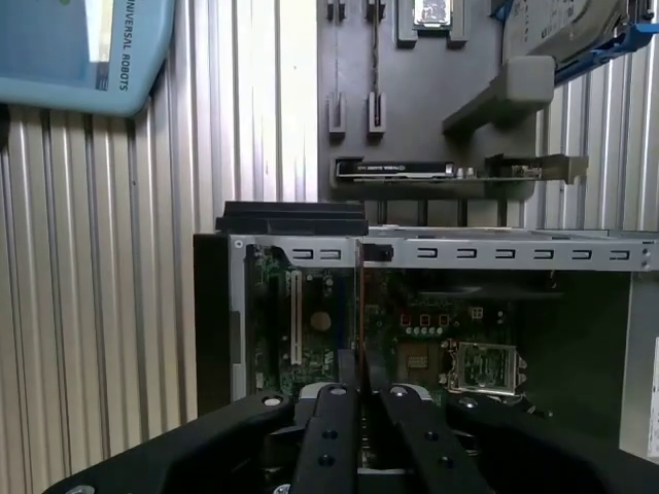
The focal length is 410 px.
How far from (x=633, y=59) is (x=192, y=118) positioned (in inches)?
16.73

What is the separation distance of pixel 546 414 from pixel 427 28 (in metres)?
0.351

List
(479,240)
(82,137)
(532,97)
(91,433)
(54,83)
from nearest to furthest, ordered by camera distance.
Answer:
(479,240) < (532,97) < (54,83) < (82,137) < (91,433)

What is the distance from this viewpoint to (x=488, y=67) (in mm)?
377

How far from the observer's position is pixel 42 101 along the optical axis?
344 millimetres

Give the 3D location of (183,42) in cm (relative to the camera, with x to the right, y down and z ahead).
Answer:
(-13.6, -19.4, 37.3)

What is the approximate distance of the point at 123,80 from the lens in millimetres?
344

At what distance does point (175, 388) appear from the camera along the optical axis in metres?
0.405

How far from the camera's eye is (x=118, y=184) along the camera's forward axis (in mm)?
383

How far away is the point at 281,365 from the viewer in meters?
0.390

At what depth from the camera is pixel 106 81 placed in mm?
346

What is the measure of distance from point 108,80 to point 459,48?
31.4cm

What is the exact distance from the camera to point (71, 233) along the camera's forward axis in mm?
389

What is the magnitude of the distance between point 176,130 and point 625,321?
0.386m

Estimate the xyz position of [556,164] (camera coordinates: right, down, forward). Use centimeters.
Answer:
(16.1, -6.2, 28.7)

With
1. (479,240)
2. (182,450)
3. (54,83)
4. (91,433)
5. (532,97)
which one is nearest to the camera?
(182,450)

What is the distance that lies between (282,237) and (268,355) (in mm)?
200

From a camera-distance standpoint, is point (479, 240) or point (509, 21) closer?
point (479, 240)

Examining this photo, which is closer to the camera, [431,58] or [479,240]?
[479,240]

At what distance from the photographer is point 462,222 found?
0.397 m

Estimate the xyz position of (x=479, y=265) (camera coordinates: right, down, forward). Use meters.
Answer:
(0.083, 0.007, 0.227)

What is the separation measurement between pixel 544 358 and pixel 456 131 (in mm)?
215
